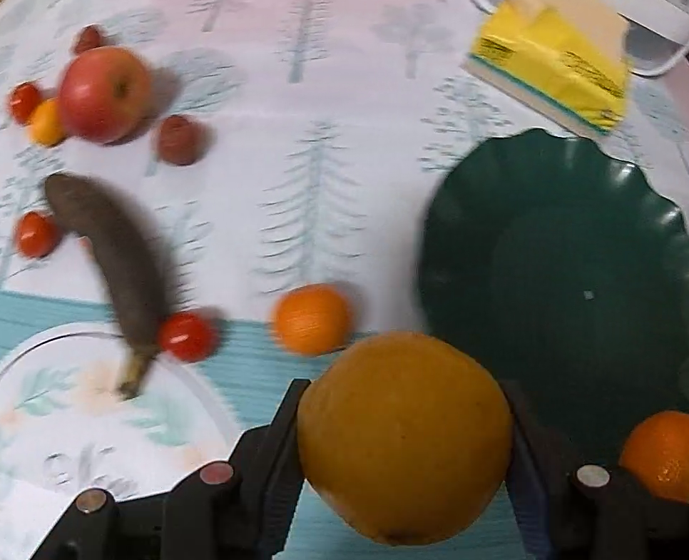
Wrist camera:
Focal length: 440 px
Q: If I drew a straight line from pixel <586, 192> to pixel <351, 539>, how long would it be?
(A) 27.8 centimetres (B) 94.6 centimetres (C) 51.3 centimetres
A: (A) 27.8 centimetres
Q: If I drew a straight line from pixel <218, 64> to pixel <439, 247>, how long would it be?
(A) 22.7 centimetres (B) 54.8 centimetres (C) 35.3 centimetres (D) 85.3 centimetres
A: (A) 22.7 centimetres
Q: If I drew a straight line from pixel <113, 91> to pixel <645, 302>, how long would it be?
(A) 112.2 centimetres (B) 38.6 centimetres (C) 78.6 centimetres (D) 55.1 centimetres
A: (B) 38.6 centimetres
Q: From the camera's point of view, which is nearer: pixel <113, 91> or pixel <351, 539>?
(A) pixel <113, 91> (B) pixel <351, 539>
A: (B) pixel <351, 539>
